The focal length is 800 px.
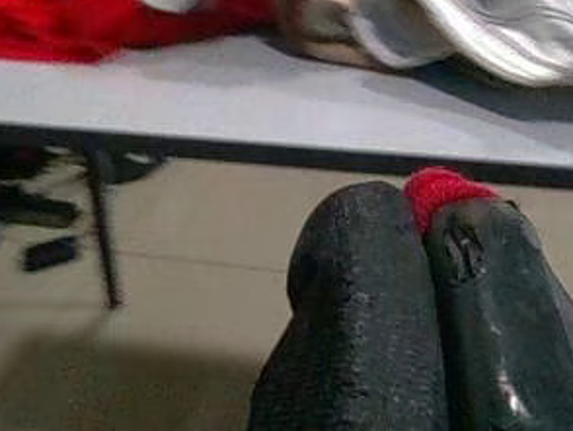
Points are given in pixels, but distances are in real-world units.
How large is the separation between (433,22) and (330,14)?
0.079 m

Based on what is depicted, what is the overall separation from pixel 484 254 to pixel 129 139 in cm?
39.3

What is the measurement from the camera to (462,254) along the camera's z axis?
0.247ft

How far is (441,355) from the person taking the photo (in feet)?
0.217

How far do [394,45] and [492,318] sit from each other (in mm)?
440

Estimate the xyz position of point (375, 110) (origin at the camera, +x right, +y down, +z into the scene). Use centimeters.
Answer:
(5.1, -6.0, 45.2)

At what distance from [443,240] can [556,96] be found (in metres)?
0.406

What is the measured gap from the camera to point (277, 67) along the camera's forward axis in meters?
0.517

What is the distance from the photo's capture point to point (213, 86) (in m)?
0.494

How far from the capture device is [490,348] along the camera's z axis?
0.064 meters

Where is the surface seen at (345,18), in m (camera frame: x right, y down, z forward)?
(0.038, -0.126, 0.504)

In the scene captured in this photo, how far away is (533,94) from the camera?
457 millimetres

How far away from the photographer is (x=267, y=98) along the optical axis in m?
0.474

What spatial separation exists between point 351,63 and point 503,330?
46.0 cm

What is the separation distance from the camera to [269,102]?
46.9 centimetres

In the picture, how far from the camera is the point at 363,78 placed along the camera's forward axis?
0.491 metres

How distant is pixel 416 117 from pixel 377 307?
384 millimetres

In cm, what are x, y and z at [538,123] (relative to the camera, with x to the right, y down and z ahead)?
(13.8, -5.0, 42.6)
